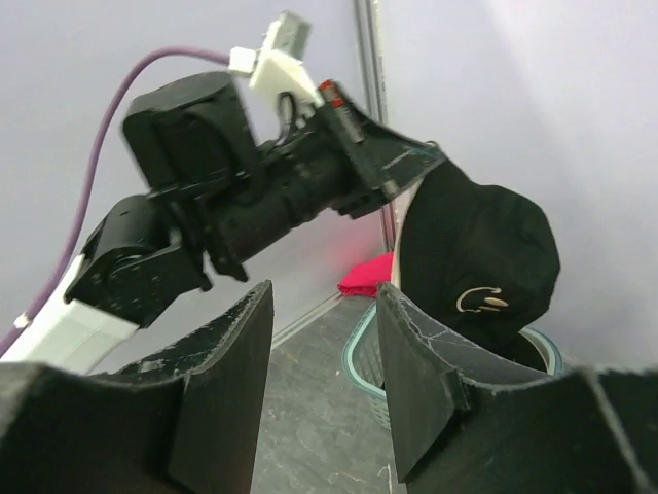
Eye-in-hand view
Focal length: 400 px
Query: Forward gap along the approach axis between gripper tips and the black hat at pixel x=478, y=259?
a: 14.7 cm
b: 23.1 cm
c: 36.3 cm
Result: a
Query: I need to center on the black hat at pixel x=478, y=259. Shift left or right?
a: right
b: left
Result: a
